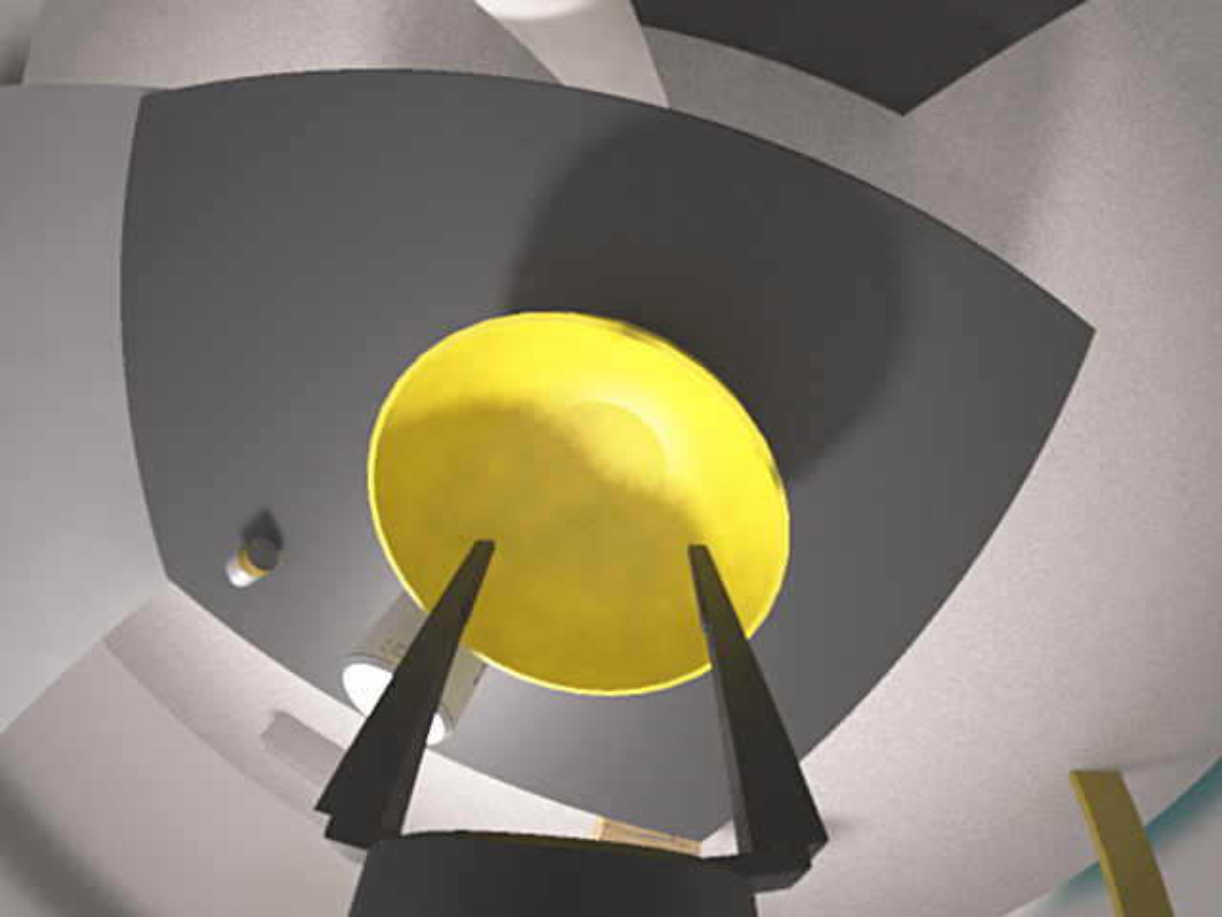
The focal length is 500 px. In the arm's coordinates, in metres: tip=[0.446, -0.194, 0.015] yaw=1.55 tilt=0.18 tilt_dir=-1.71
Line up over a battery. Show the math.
Battery: pixel (252, 560)
Spot straight below the gripper: (630, 454)
Error right in the picture ≈ -0.319 m
Error up in the picture ≈ -0.117 m
Picture right, in the arm's axes = (cos(yaw), sin(yaw)) = (cos(1.55), sin(1.55)) = (0.021, 1.000)
Picture up, in the arm's axes = (-sin(yaw), cos(yaw)) = (-1.000, 0.021)
Move = error right * picture right + error up * picture up = -0.319 * (0.021, 1.000) + (-0.117) * (-1.000, 0.021) = (0.110, -0.321) m
New position = tip + move = (0.446, -0.194) + (0.110, -0.321) = (0.556, -0.515) m
Distance to move = sqrt(0.110^2 + (-0.321)^2) = 0.339 m
Lined up before the move (within 0.02 m)? 0.339 >= 0.02, so no
